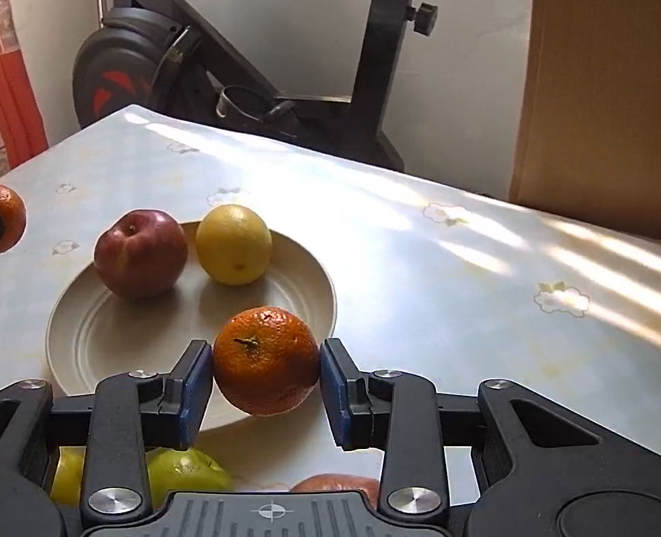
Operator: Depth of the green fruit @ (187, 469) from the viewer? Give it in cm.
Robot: 22.1
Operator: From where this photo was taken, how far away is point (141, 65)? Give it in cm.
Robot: 99.0
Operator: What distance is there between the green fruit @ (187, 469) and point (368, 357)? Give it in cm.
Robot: 14.5
